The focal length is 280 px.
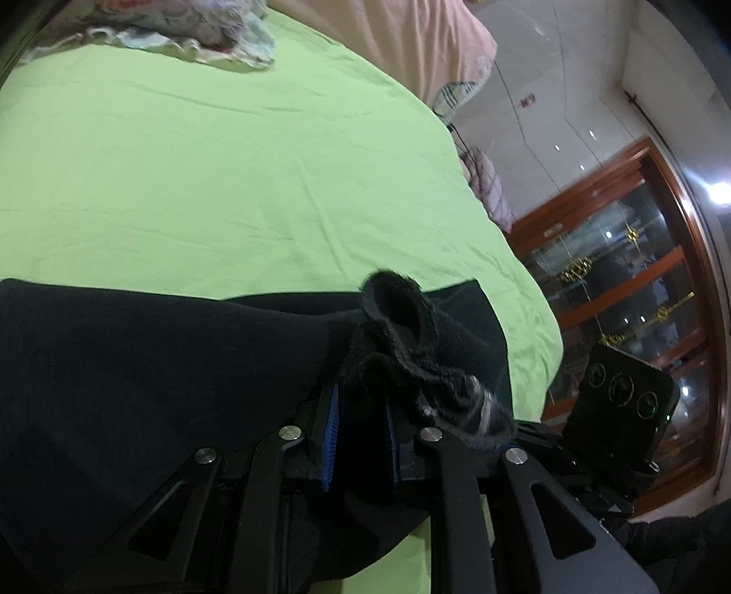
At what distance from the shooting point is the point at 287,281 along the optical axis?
0.15 metres

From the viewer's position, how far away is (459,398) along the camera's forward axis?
94 millimetres

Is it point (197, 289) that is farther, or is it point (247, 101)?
point (247, 101)

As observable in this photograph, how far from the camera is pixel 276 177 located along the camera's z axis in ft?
0.59

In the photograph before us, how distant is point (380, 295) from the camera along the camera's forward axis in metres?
0.11

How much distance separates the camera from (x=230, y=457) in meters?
0.07

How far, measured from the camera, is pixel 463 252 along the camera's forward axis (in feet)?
1.17

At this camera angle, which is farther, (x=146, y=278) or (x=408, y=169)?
(x=408, y=169)

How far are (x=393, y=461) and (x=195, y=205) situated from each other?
0.491 ft

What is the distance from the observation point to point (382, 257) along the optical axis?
218 millimetres

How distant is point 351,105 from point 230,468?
402 millimetres

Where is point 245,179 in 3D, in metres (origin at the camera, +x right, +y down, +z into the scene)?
(-0.074, -0.082, 0.158)

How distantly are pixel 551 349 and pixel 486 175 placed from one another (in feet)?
3.82

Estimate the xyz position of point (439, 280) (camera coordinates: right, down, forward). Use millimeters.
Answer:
(76, -25, 262)

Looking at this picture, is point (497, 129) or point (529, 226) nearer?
point (497, 129)

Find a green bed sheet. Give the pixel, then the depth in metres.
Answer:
(228, 182), 0.148 metres

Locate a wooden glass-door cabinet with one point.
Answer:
(640, 283)

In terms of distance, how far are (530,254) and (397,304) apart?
85.19 inches

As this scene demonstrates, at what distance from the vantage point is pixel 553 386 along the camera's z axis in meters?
1.78
